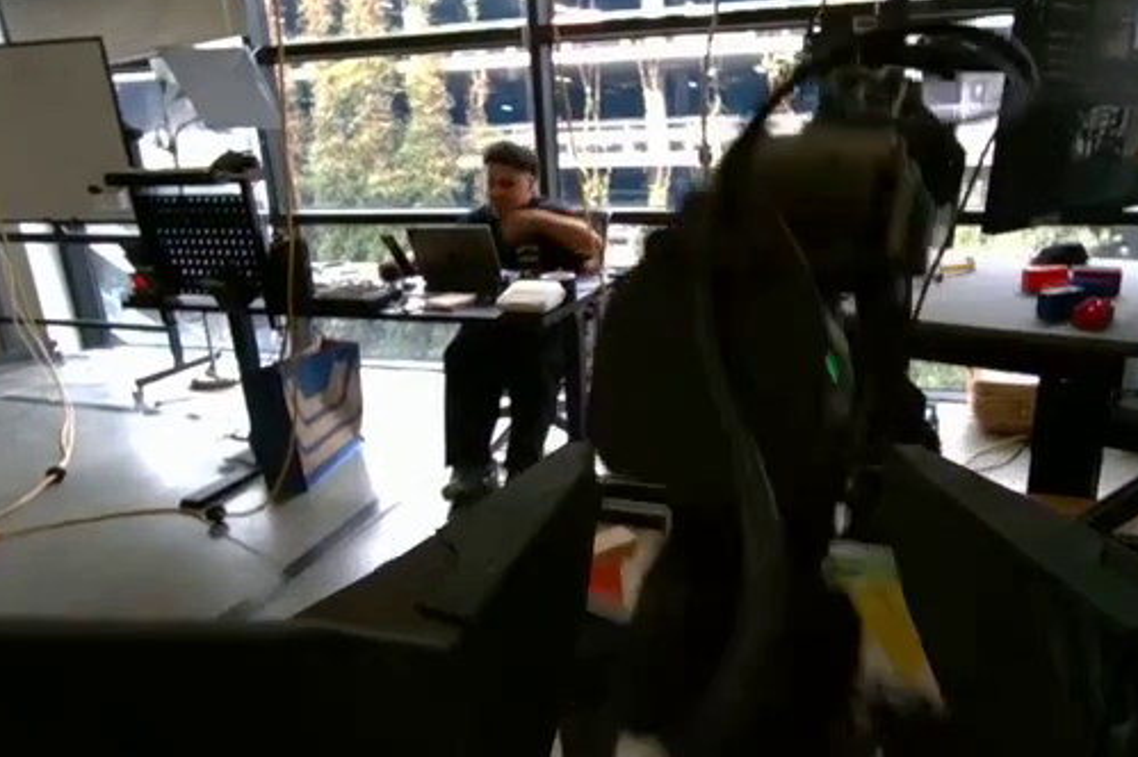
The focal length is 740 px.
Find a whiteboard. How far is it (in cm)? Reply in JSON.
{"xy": [26, 96], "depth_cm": 344.5}
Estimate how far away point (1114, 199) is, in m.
1.002
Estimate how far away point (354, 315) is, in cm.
221.5
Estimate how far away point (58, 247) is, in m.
4.150
